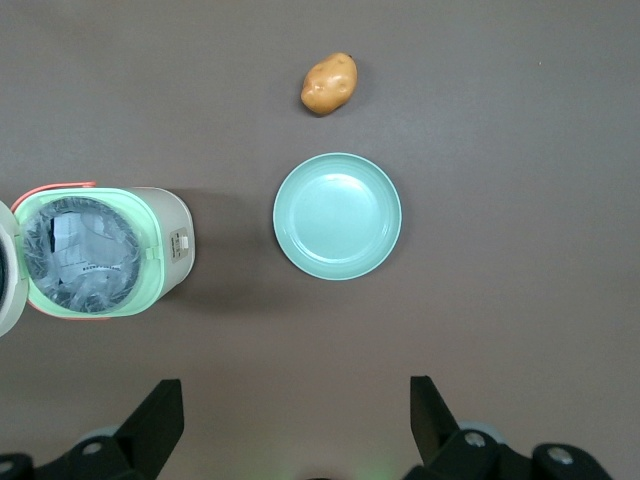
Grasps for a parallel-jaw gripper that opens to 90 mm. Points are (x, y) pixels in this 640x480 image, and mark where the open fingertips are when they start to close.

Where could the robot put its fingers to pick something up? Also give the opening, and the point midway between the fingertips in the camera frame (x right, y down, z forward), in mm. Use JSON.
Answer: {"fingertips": [[313, 61], [346, 111]], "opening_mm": 85, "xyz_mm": [8, -227, 564]}

